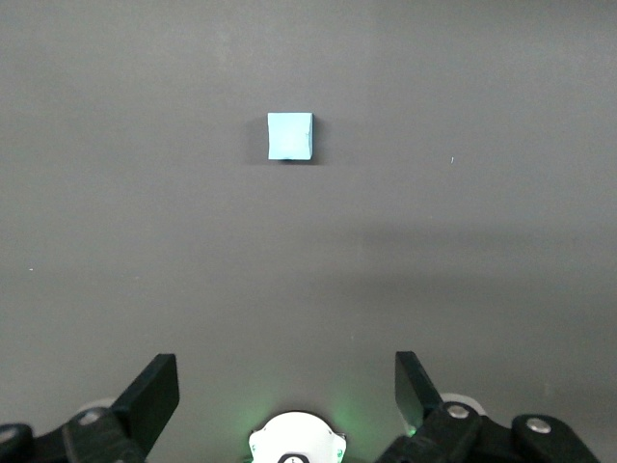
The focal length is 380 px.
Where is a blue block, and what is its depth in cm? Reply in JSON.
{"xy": [290, 129], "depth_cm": 52.8}
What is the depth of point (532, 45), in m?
0.513
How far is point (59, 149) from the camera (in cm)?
58.1
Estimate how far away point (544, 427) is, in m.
0.095
